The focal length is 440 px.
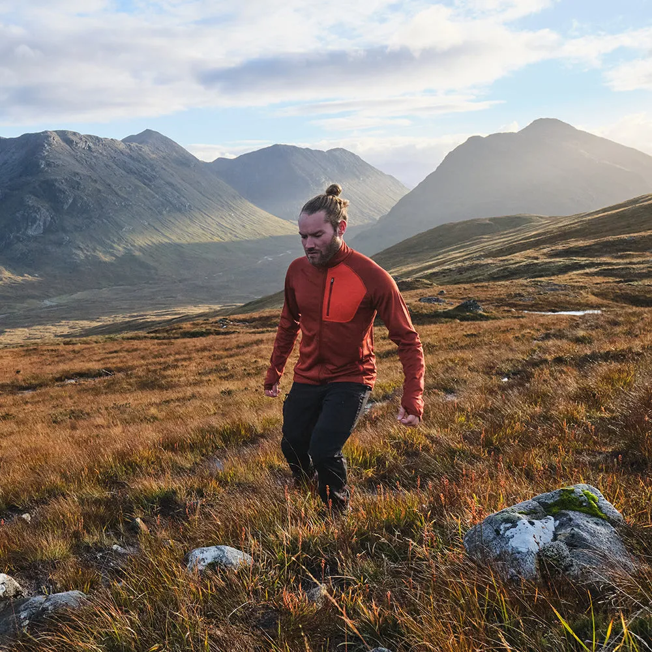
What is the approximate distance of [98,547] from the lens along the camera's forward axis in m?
4.01

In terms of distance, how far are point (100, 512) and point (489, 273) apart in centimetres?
5623

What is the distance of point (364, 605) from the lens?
2.36 metres

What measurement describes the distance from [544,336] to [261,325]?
3278cm

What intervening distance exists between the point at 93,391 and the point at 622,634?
24655 mm

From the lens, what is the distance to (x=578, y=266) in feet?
165

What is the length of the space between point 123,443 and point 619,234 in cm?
7864

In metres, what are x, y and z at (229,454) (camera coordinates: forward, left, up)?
(6.47, 1.43, -1.91)

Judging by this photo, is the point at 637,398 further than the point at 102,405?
No

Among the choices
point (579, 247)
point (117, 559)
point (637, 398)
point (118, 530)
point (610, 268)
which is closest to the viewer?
point (117, 559)

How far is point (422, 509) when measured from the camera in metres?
3.33

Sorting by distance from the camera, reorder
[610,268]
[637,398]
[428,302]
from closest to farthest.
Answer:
[637,398] < [428,302] < [610,268]

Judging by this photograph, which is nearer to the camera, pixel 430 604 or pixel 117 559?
pixel 430 604

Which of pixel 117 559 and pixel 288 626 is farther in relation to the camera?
pixel 117 559

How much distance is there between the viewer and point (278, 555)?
2.95 m

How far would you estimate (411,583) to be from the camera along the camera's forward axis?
244cm

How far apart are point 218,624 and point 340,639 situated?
679mm

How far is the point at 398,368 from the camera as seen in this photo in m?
14.9

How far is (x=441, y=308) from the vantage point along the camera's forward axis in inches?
1342

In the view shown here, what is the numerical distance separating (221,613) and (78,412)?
1733cm

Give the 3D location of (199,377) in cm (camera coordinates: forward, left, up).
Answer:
(2236, 649, -262)

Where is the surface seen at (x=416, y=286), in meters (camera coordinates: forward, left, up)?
(51.72, -10.68, 4.67)

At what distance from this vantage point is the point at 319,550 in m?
3.07
